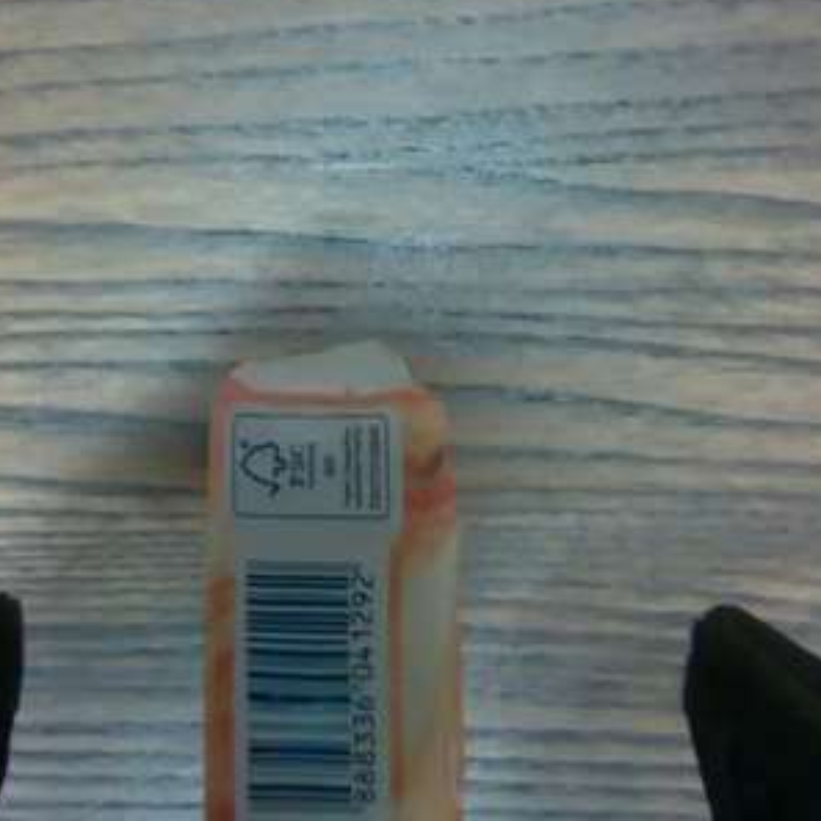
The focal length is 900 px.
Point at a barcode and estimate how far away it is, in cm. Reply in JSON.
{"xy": [302, 595], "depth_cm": 9.1}
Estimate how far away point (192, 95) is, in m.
0.146
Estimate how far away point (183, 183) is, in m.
0.146
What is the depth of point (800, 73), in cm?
14.9
